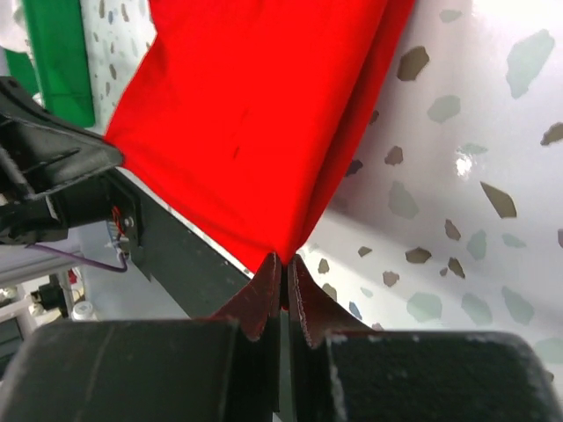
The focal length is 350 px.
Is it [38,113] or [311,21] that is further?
[38,113]

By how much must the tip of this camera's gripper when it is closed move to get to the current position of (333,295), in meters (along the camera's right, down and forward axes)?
(0.031, 0.034, 0.076)

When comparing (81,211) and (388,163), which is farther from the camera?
(81,211)

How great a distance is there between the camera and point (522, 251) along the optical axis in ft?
0.456

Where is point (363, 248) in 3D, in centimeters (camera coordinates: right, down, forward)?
(4.3, 1.8, 19.8)

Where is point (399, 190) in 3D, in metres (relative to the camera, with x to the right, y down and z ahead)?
(0.055, -0.013, 0.172)

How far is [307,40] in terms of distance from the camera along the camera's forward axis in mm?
184

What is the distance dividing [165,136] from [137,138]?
0.026 metres

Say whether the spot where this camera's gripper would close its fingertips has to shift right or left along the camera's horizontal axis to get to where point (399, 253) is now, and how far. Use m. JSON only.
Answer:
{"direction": "right", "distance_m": 0.060}

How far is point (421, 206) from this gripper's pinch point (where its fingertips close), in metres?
0.071

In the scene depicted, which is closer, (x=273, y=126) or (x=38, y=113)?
(x=273, y=126)

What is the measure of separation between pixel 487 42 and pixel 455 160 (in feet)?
0.152

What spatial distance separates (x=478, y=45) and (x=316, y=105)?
0.250 ft

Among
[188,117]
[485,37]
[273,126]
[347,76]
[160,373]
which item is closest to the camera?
[160,373]

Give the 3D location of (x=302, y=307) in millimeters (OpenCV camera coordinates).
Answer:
(3, 22, 84)

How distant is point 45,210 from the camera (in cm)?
41.1

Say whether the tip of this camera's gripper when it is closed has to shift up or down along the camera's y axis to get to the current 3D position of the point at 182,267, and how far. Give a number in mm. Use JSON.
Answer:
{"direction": "down", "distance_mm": 39}

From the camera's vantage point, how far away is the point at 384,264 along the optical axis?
190 millimetres

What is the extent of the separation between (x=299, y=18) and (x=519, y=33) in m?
0.108

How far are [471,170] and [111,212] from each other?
46.8 cm

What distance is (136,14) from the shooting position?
0.327 m

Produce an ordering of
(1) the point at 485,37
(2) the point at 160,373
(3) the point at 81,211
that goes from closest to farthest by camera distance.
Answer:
1. (2) the point at 160,373
2. (1) the point at 485,37
3. (3) the point at 81,211

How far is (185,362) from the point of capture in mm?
31

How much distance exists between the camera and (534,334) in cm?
14.3

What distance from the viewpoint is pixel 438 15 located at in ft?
0.459

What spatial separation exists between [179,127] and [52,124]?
108 mm

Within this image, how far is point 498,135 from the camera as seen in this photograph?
13.5cm
